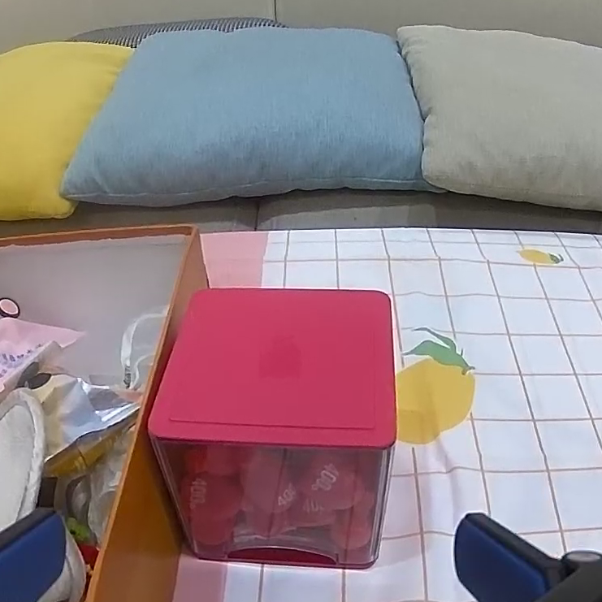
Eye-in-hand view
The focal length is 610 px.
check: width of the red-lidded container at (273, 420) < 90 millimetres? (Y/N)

N

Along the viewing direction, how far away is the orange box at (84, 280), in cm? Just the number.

46.4

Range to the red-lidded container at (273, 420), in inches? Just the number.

11.3

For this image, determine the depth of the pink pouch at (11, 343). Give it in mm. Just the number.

435

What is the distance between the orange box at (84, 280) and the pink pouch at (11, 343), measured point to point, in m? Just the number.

0.076

